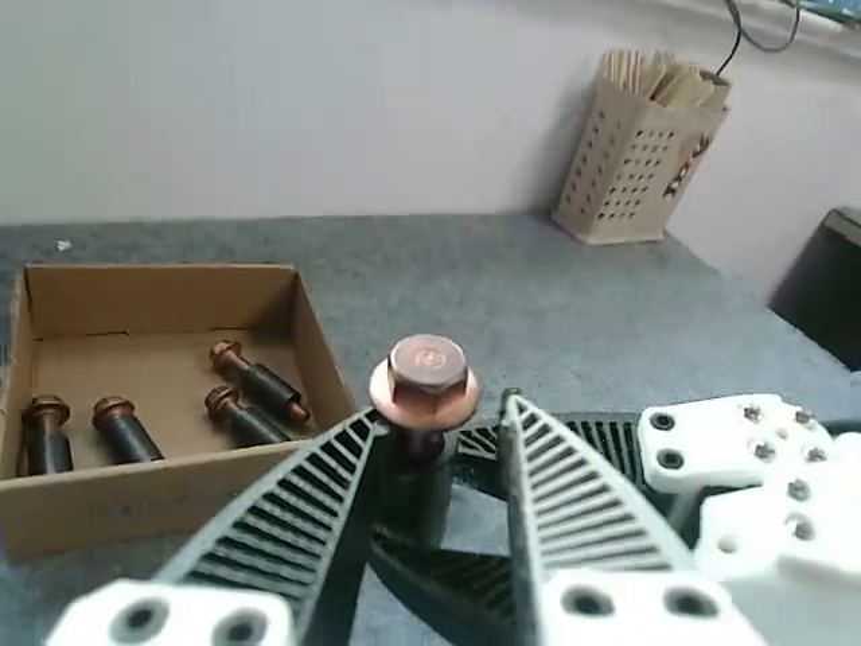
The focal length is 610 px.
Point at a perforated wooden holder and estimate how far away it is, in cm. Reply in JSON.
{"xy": [646, 128], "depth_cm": 59.4}
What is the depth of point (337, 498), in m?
0.101
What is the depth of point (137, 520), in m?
0.269
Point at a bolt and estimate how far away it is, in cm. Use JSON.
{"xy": [427, 378], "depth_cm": 11.4}
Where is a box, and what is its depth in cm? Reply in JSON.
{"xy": [150, 491], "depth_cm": 26.1}
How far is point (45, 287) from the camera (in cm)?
33.9
